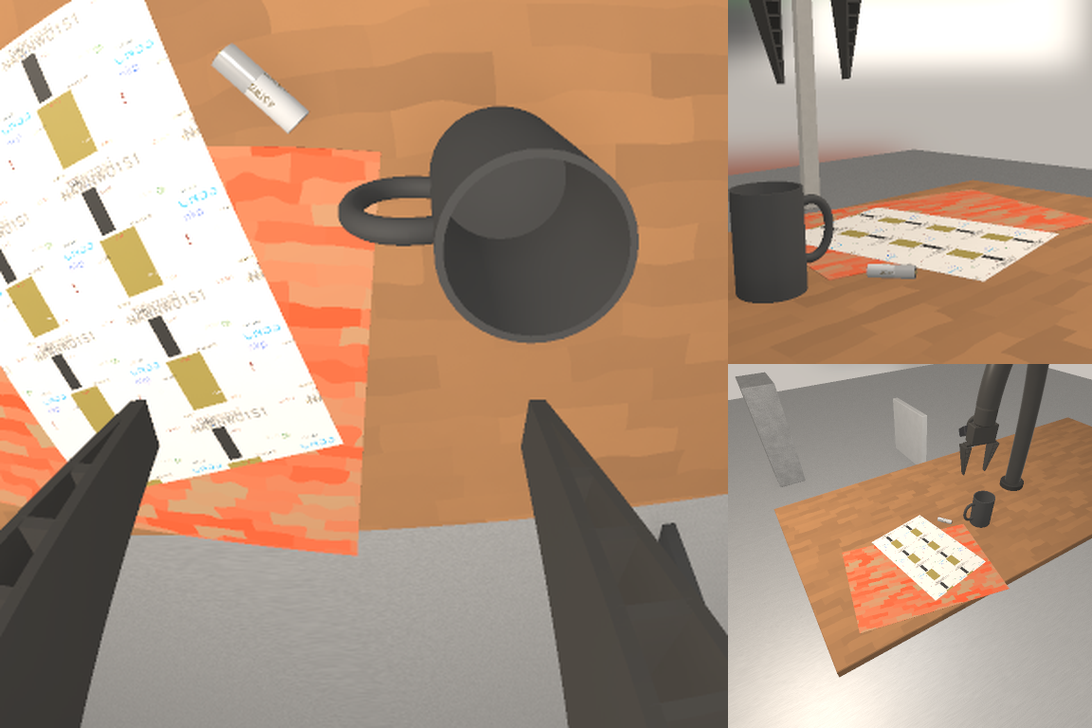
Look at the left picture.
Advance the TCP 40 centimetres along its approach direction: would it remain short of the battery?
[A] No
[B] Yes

A

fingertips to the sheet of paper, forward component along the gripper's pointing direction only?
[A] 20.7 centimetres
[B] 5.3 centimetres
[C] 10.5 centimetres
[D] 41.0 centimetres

A

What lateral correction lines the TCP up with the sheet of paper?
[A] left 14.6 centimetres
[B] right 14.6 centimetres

A

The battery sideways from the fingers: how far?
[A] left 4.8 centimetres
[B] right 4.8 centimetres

A

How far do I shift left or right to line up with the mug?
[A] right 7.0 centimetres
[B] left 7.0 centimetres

A

